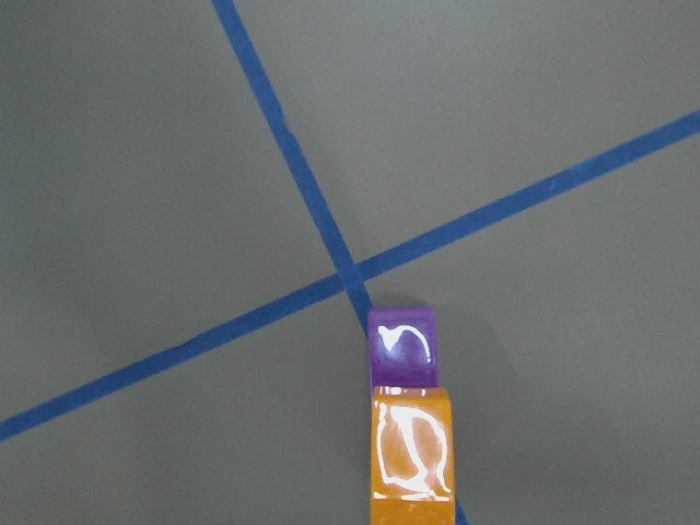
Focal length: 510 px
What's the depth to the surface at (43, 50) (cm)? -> 26.9 cm
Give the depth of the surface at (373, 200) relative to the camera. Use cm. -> 25.7 cm
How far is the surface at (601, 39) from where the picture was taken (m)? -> 0.246 m
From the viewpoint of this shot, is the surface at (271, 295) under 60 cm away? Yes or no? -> yes
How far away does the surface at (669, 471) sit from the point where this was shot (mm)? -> 246 mm
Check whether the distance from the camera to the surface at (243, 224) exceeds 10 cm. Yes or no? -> yes
